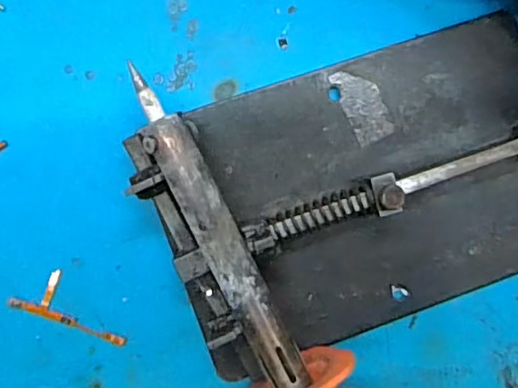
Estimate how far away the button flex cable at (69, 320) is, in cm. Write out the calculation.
Opposite edges: (8, 299), (127, 342)
Real size ≈ 3.6 cm
Size in pixels = √((127 − 8)² + (342 − 299)²) = 127 px
Focal length ≈ 570 px
Depth = focal length × real size ÷ size in pixels = 570 × 3.6 ÷ 127 = 16.2 cm
